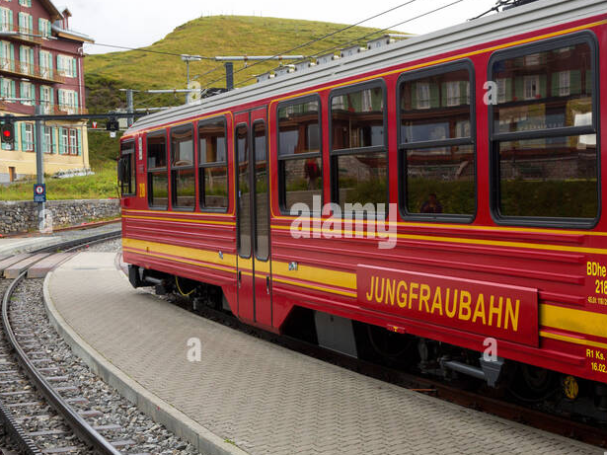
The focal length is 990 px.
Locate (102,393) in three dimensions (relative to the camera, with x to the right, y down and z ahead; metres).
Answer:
(-2.15, 1.77, 10.66)

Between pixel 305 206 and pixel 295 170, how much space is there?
50cm

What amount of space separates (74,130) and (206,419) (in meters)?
65.7

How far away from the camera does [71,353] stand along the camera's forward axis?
43.4ft

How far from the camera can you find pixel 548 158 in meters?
7.27

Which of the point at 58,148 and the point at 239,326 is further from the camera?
the point at 58,148

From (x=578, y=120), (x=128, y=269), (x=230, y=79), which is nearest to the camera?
(x=578, y=120)

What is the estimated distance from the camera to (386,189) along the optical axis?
9444mm

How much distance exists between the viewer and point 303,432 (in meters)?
8.01

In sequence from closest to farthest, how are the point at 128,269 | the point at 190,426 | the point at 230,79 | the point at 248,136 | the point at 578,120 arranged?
the point at 578,120 → the point at 190,426 → the point at 248,136 → the point at 128,269 → the point at 230,79

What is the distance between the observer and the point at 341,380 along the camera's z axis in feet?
33.3

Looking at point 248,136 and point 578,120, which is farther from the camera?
point 248,136

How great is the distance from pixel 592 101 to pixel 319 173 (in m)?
4.48

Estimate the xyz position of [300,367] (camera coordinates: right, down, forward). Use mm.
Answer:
(-31, 1554, 10971)

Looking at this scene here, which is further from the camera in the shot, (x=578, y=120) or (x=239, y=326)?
(x=239, y=326)

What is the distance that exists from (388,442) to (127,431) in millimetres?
2583

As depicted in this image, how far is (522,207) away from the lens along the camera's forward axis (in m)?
7.54

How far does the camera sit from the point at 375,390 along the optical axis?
378 inches

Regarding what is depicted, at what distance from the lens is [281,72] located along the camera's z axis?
12.5 m

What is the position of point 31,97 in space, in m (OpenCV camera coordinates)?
(-18.71, -8.93, 69.68)

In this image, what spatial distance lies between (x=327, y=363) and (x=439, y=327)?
108 inches

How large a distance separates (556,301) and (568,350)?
372 millimetres

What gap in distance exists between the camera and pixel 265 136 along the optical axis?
40.3 feet
